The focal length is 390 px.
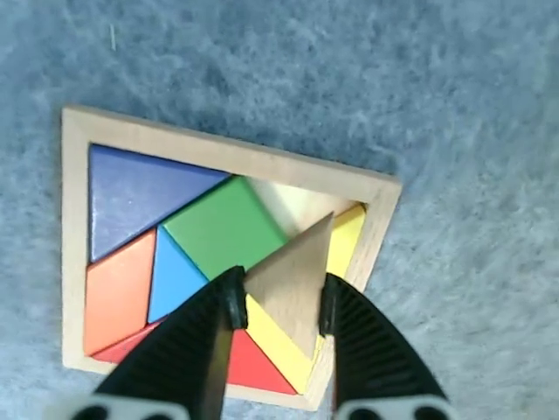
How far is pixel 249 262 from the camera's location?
15.3 centimetres

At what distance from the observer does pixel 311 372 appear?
178mm

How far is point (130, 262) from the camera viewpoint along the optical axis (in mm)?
154

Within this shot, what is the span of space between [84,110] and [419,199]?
12.5 cm

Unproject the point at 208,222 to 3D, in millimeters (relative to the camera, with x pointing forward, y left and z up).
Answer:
(146, 30, -4)

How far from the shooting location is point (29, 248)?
162mm

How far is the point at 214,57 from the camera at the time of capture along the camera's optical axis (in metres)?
0.13

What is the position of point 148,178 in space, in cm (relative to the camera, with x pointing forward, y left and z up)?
(14.0, 5.0, 1.2)

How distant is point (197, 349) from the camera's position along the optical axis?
0.09 meters

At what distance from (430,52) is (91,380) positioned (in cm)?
20.7

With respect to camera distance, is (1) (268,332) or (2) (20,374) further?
(2) (20,374)

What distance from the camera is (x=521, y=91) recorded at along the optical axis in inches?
5.36

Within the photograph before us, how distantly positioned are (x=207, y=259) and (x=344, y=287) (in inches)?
2.41

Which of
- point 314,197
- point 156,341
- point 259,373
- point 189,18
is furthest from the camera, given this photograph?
point 259,373

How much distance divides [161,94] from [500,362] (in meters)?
0.19

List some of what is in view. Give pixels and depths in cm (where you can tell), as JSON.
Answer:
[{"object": "plain wooden triangle", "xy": [293, 267]}, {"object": "dark blue triangle", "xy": [130, 196], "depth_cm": 14.3}, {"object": "light blue triangle", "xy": [174, 275], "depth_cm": 15.6}, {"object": "green square", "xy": [223, 228], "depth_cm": 14.7}, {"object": "square wooden tray", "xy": [74, 218], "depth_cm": 14.8}]

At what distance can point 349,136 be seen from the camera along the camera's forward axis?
142 mm

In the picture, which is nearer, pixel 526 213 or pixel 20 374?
pixel 526 213
